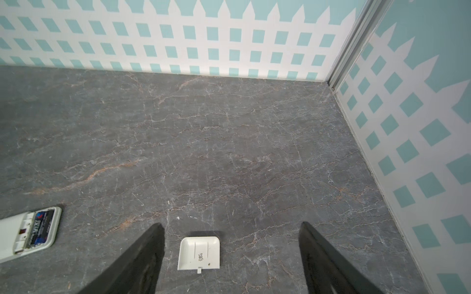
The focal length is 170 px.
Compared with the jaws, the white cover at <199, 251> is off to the left.
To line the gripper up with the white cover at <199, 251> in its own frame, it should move 4.3 cm left and 14.2 cm down.
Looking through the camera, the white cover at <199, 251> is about 22.6 cm away.
